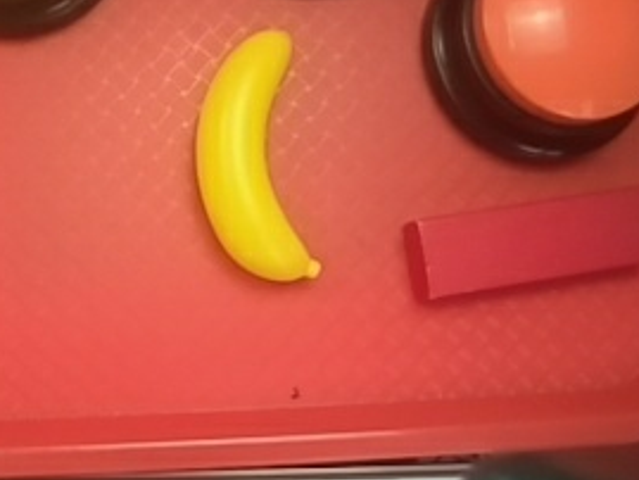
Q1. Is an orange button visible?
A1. yes

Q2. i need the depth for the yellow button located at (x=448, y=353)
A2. The camera can't see the yellow button from here.

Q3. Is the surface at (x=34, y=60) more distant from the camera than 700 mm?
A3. no

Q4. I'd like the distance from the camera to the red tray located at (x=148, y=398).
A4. Roughly 292 mm from the viewpoint.

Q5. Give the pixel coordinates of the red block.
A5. (x=533, y=241)

